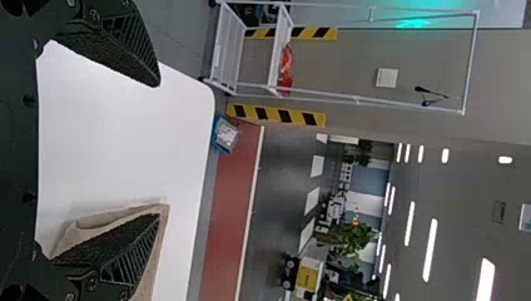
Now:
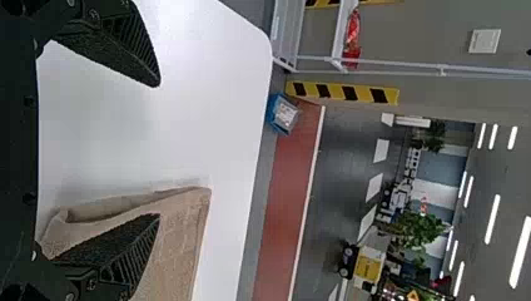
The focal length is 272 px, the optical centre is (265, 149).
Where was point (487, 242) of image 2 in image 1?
[406, 244]
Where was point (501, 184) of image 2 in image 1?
[415, 193]
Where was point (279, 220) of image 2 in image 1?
[222, 236]
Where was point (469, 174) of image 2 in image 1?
[391, 185]
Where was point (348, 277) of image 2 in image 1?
[291, 289]
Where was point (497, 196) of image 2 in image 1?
[412, 202]
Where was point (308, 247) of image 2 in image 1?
[251, 262]
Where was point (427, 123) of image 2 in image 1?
[356, 140]
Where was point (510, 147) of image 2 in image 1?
[419, 161]
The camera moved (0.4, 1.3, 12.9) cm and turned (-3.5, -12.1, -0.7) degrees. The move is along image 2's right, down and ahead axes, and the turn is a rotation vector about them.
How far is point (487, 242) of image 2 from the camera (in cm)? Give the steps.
Same point in image 1: (406, 244)
Lens distortion: small
Corrected for the turn = (406, 244) rotated by (3.5, 12.1, 0.7) degrees = (484, 240)
Parallax in x = 484 - 487 = -3 px, too small to triangulate
Estimated depth ~ 644.4 cm
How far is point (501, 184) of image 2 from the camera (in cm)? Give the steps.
Same point in image 1: (415, 193)
Lens distortion: small
Corrected for the turn = (415, 193) rotated by (3.5, 12.1, 0.7) degrees = (499, 184)
Parallax in x = 499 - 501 = -2 px, too small to triangulate
Estimated depth ~ 650.1 cm
